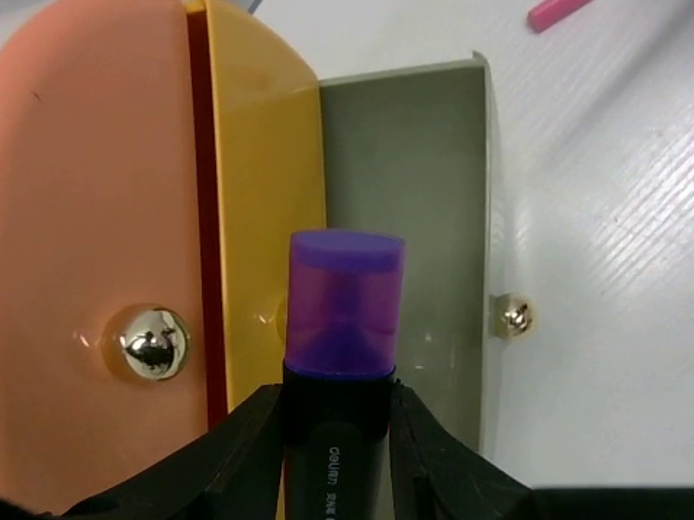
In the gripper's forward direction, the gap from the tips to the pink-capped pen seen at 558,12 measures 23.6 cm.
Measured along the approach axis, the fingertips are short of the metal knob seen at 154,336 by 1.4 cm.
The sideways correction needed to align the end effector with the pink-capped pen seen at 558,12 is 11.4 cm right.
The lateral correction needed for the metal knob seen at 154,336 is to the left.
